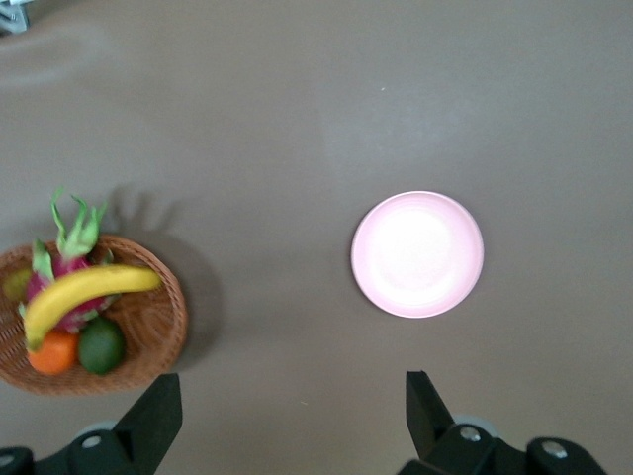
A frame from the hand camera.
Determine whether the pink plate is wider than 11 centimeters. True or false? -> true
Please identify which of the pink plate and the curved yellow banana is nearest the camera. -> the curved yellow banana
